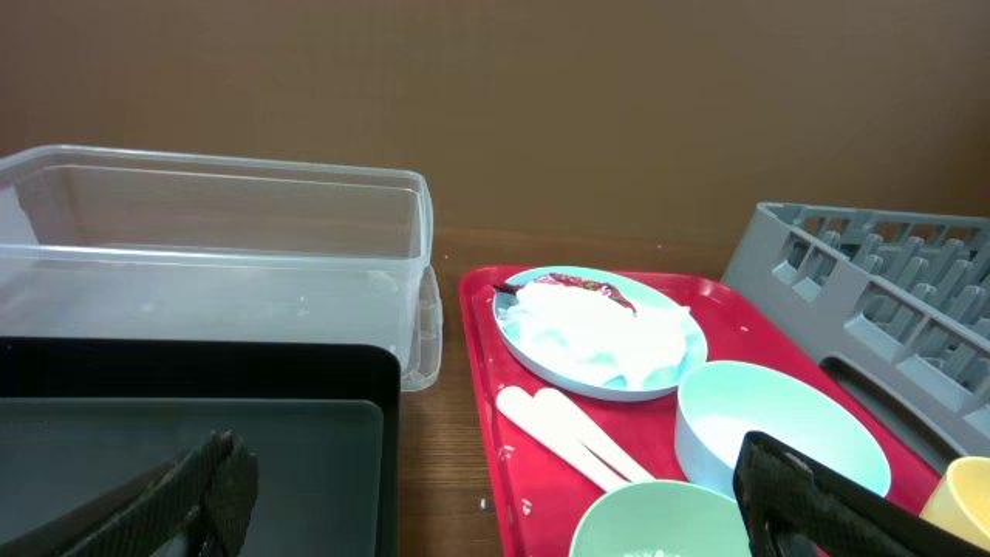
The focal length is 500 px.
Toward the pale green bowl @ column 665, row 515, the black tray @ column 112, row 403 must move in the image in this vertical direction: down.
Compared with the black tray @ column 112, row 403, the jaws are further to the right in the image.
Measured from the gripper's fingertips, the closer of the pale blue plate @ column 661, row 381 and the red tray @ column 545, row 494 is the red tray.
The gripper backs away from the pale green bowl @ column 665, row 515 by moving to the left.
Distance to the camera of the pale blue plate @ column 661, row 381, compared with the pale green bowl @ column 665, row 515: farther.
